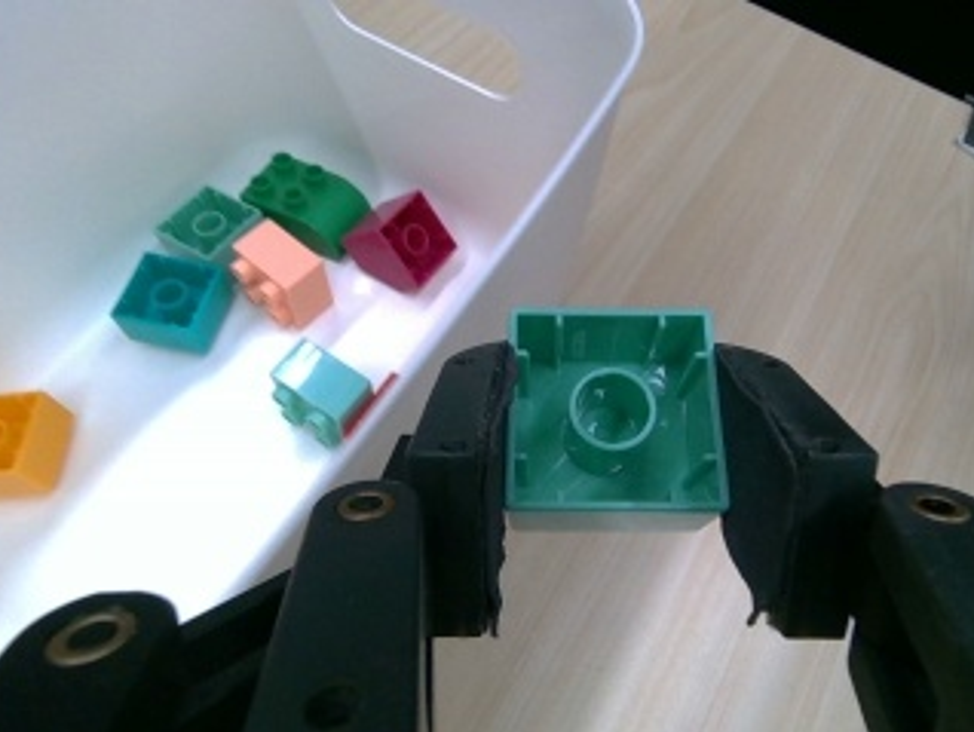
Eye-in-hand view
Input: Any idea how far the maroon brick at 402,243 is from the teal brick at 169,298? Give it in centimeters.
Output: 9.6cm.
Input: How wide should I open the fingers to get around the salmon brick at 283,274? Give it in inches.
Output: 1.2in.
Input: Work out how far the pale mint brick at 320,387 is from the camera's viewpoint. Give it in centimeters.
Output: 23.9cm.
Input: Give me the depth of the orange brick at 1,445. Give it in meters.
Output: 0.227m.
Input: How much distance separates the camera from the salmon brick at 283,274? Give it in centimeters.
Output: 26.1cm.
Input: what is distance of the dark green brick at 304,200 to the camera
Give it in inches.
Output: 11.4in.
